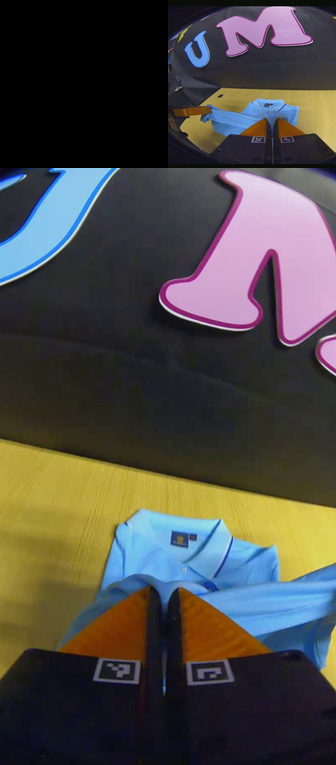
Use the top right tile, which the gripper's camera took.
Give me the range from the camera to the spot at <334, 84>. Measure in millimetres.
Approximately 240 mm.

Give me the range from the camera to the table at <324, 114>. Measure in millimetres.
Approximately 192 mm.

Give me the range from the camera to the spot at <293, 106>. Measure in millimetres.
Approximately 312 mm.

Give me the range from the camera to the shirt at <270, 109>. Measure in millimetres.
Approximately 340 mm.

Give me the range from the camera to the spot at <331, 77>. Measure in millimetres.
Approximately 227 mm.

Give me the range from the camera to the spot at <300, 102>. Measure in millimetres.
Approximately 330 mm.

